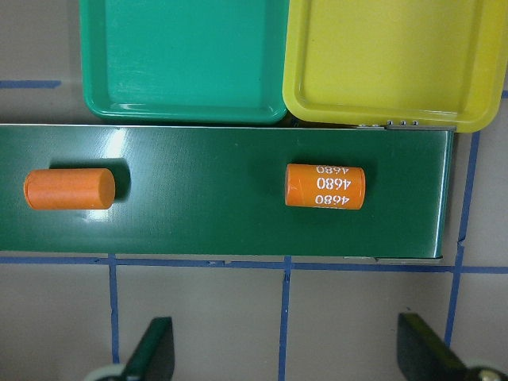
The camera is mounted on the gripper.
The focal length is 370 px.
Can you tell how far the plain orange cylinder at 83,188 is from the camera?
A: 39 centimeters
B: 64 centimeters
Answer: A
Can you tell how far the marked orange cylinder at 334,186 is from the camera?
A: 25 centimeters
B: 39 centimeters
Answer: B
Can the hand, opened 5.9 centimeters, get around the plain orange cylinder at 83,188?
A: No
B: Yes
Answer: B
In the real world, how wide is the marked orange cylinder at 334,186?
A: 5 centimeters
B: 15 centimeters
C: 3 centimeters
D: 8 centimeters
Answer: A
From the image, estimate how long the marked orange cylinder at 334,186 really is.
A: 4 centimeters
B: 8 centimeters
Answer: B
